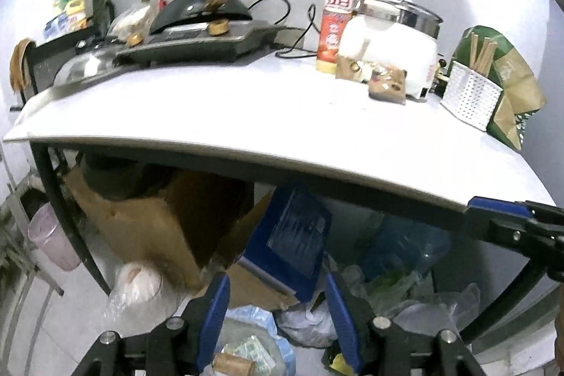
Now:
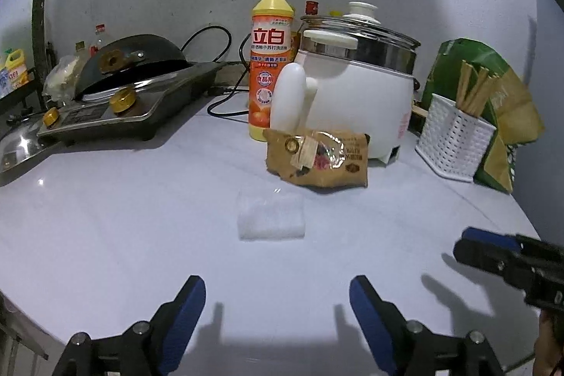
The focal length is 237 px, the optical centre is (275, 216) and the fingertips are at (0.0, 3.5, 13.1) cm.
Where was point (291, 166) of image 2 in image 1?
[354, 79]
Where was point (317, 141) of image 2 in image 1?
[372, 67]
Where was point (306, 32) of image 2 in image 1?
[365, 1]
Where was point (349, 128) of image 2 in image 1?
[393, 65]
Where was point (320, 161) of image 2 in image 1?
[374, 78]
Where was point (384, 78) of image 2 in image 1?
[417, 36]
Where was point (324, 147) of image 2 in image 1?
[377, 71]
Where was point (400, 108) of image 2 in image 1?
[427, 59]
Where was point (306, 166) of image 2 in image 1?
[365, 79]
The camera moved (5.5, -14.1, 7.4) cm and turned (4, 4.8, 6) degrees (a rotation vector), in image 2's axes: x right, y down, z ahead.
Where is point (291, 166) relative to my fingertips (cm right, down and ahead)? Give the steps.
Same point in image 1: (354, 79)
Lens distortion: too large to triangulate
Estimated depth ≈ 25.1 cm
Right of the camera = (x − centre x) × depth / focal length = (291 − 275) × 25.1 / 237 = 1.7 cm
Down from the camera = (y − centre y) × depth / focal length = (166 − 216) × 25.1 / 237 = -5.3 cm
Offset = (right, down, depth) − fingertips = (1.7, -5.3, 25.1) − (0.0, 3.5, 13.1) = (1.7, -8.8, 12.0) cm
Would the fingertips close on that exact spot? no
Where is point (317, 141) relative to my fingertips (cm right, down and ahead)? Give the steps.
Same point in image 1: (372, 67)
Lens distortion: too large to triangulate
Estimated depth ≈ 24.2 cm
Right of the camera ≈ 4.5 cm
Down from the camera ≈ -8.0 cm
Offset = (right, down, depth) − fingertips = (4.5, -8.0, 24.2) − (0.0, 3.5, 13.1) = (4.5, -11.5, 11.1) cm
Would the fingertips close on that exact spot? no
